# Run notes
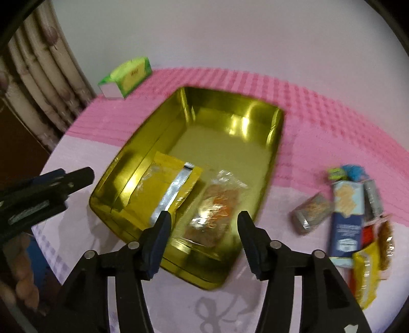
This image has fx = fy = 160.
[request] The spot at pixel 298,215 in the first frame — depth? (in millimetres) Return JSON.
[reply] {"result_mm": 145}
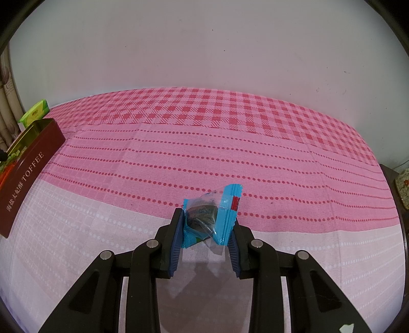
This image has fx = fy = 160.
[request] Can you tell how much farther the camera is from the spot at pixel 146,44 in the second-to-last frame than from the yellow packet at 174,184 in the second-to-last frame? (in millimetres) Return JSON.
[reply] {"result_mm": 153}
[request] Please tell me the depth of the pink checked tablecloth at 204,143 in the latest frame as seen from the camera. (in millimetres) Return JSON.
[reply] {"result_mm": 185}
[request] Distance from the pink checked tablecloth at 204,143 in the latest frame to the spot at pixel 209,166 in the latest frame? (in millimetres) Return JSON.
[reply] {"result_mm": 37}
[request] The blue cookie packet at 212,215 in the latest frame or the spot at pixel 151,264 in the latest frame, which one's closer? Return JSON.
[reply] {"result": "spot at pixel 151,264 in the latest frame"}
